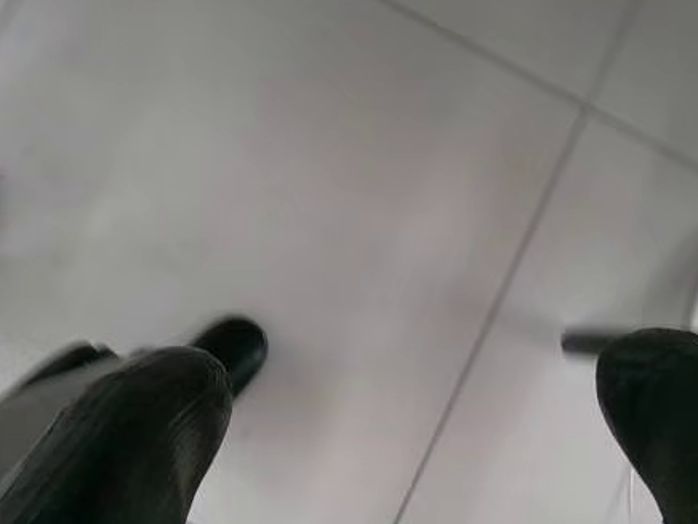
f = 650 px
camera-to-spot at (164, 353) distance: 3.8in.
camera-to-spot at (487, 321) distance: 24.8in.
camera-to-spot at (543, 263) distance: 25.2in.
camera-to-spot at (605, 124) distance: 26.8in.
